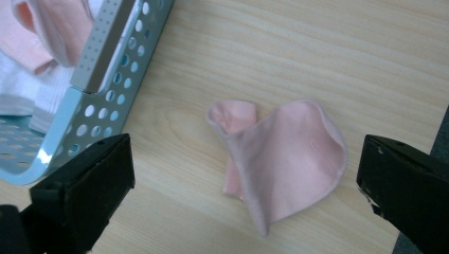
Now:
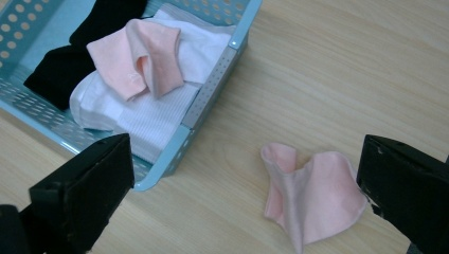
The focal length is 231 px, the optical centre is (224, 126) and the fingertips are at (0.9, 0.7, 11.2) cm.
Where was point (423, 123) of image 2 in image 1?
[420, 46]
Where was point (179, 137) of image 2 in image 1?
[69, 104]
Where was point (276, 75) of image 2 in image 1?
[224, 14]
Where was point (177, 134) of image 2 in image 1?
[66, 101]
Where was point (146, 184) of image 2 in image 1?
[27, 177]
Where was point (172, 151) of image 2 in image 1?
[62, 126]
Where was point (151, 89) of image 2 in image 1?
[52, 53]
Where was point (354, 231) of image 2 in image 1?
[337, 196]
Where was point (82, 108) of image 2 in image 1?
out of view
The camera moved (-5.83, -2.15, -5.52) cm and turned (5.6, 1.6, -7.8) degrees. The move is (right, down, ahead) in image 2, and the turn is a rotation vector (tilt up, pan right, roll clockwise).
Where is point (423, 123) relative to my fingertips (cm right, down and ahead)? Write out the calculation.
In image 1: (420, 46)
Lens distortion: small
Corrected for the turn = (420, 46) rotated by (-5.6, -1.6, 7.8) degrees = (412, 97)
Disparity in y = 97 - 123 = -26 px
Pixels from centre = 97 - 126 = -29 px
Depth = (focal length * move down - pixels from centre * move ahead) / disparity = (231 * (-2.15) - (-29) * (-5.52)) / (-26) = (-496.65 - 160.08) / (-26) = -656.73 / (-26) = 25.3 cm
Right of the camera ≈ 22.0 cm
Down from the camera ≈ -0.4 cm
From the fingertips = (right, down, depth) - fingertips = (22.0, -0.4, 25.3) - (0.9, 0.7, 11.2) = (21.1, -1.1, 14.1) cm
Would closing now pinch that exact spot? no
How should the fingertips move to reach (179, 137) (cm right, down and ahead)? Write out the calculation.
In image 1: (69, 104)
Lens distortion: small
Corrected for the turn = (69, 104) rotated by (-5.6, -1.6, 7.8) degrees = (64, 105)
Disparity in x = 64 - 179 = -115 px
Pixels from centre = 64 - 224 = -160 px
Depth = (focal length * move right - pixels from centre * move ahead) / disparity = (231 * (-5.83) - (-160) * (-5.52)) / (-115) = (-1346.73 - 883.2) / (-115) = -2229.93 / (-115) = 19.4 cm
Right of the camera = (x - centre x) * depth / focal length = (179 - 224) * 19.4 / 231 = -3.8 cm
Down from the camera = (y - centre y) * depth / focal length = (137 - 126) * 19.4 / 231 = 0.9 cm
From the fingertips = (right, down, depth) - fingertips = (-3.8, 0.9, 19.4) - (0.9, 0.7, 11.2) = (-4.7, 0.2, 8.2) cm
Would closing now pinch that exact spot? no
